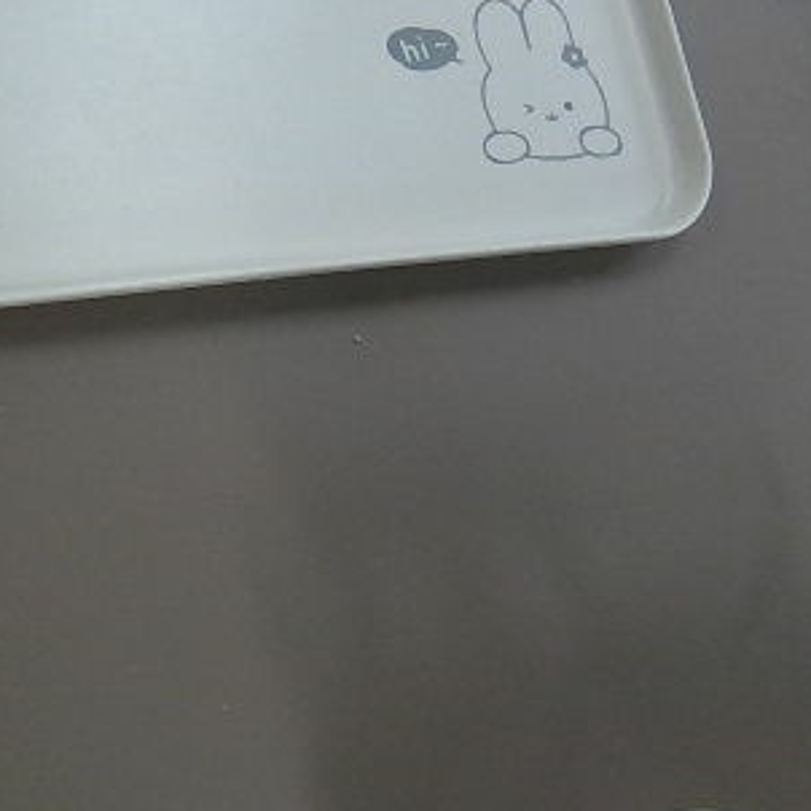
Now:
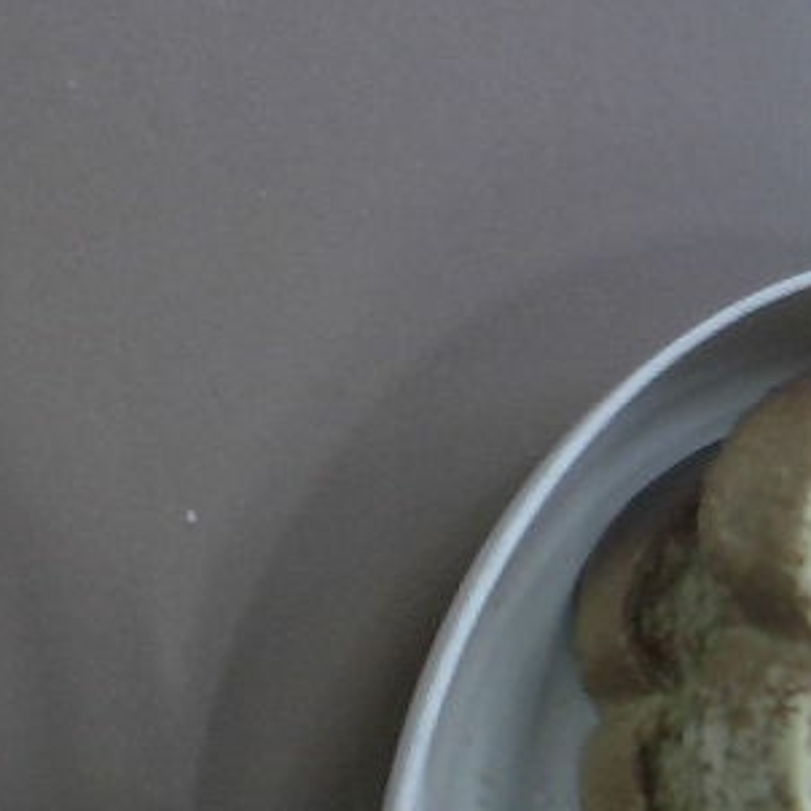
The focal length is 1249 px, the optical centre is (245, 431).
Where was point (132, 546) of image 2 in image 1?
out of view
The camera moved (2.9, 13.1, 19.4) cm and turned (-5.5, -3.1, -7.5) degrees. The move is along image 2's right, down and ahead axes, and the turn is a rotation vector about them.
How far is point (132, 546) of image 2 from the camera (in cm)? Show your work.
Same point in image 1: out of view, so can't triangulate
Depth by eye ≈ 16.4 cm
